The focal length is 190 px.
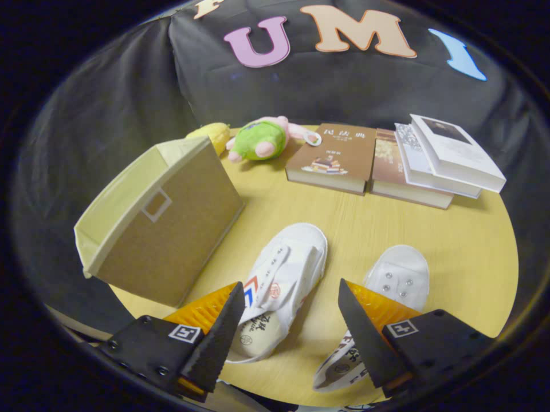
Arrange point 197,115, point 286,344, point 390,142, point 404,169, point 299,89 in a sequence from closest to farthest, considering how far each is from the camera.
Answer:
1. point 286,344
2. point 404,169
3. point 390,142
4. point 299,89
5. point 197,115

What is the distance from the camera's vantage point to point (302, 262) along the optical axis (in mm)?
196

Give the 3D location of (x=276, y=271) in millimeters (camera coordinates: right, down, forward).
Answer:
(0, 82, 194)

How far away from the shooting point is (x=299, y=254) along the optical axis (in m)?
0.206

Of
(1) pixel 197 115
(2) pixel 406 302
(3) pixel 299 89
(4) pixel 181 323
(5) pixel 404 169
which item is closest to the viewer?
(4) pixel 181 323

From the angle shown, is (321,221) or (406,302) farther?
(321,221)

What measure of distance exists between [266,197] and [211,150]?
162mm

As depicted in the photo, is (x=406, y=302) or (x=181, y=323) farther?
(x=406, y=302)

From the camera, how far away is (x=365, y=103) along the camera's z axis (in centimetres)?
53.7

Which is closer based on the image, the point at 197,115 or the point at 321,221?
the point at 321,221

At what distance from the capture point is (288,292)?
0.565 feet

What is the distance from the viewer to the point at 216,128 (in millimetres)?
563

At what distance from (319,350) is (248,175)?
43.7 cm

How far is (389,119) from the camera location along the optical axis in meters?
0.539

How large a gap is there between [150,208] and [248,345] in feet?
0.698

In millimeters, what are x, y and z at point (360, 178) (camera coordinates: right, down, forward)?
(153, -59, 313)

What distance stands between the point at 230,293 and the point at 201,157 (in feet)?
0.742

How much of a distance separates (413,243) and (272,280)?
0.225 meters

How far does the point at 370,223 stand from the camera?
28.1 cm

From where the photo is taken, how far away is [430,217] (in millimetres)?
251

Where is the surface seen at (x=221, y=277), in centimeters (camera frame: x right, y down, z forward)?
(-9.1, 13.4, 28.1)

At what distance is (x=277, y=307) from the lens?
165mm

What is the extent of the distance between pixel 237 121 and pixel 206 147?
0.685m
